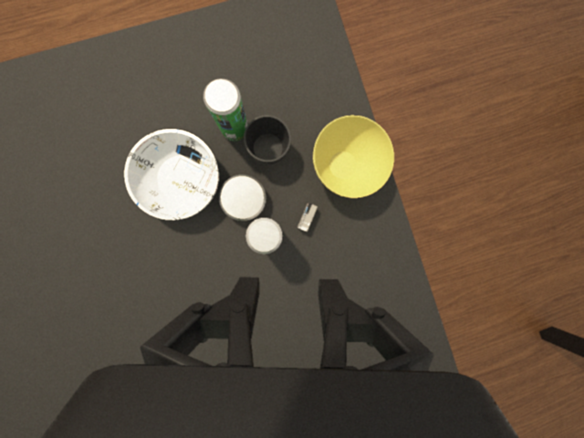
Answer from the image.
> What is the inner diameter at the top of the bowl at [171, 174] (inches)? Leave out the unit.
5.8
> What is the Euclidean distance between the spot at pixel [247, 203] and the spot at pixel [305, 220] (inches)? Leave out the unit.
4.4
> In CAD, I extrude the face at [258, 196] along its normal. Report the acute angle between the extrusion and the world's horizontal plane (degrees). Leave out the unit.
88
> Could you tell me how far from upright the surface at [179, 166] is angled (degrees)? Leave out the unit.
90
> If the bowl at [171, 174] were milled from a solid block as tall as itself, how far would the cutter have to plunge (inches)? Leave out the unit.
1.8
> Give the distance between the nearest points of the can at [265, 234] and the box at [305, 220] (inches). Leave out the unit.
1.4
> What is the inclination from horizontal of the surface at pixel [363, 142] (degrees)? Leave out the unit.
52
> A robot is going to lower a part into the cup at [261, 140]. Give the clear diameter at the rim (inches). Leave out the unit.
3.0
